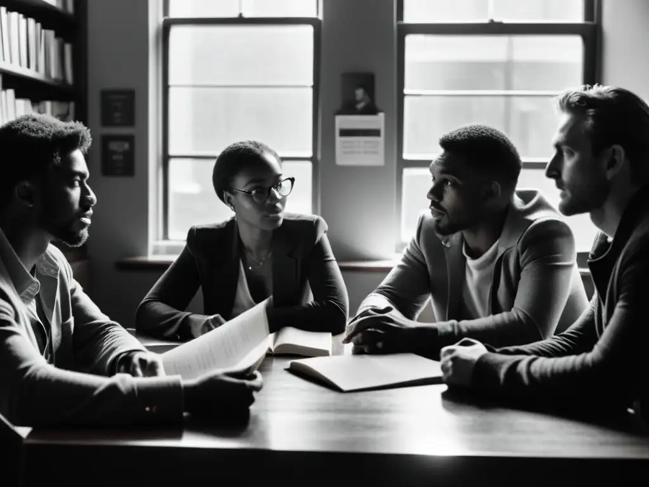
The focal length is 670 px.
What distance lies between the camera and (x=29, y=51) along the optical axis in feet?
10.4

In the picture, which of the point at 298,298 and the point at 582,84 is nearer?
the point at 298,298

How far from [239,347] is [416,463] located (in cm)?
58

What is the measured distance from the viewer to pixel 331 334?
2.01 meters

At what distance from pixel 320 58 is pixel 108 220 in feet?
4.88

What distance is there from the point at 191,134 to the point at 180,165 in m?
0.19

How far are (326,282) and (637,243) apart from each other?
1.21 m

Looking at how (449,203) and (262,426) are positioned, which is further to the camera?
(449,203)

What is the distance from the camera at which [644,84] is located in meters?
3.32

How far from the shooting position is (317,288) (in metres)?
2.28

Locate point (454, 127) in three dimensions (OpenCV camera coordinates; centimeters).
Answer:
(73, -65, 378)

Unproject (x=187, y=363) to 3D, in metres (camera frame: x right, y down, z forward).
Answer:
(-0.29, 0.25, 1.43)

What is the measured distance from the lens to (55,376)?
1.12 m

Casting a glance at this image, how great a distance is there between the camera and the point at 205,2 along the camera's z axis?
3.84 metres

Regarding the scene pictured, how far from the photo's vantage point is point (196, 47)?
3.87 meters

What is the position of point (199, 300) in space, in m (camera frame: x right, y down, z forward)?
(-0.68, 0.31, 3.65)

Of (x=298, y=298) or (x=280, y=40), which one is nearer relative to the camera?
(x=298, y=298)

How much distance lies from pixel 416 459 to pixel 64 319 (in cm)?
100

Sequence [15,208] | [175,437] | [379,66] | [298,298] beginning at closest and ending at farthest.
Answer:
[175,437] → [15,208] → [298,298] → [379,66]

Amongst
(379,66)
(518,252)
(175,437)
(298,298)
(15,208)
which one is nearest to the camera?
(175,437)

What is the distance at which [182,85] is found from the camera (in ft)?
12.8

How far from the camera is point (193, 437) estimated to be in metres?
1.08

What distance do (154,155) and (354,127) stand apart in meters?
1.14
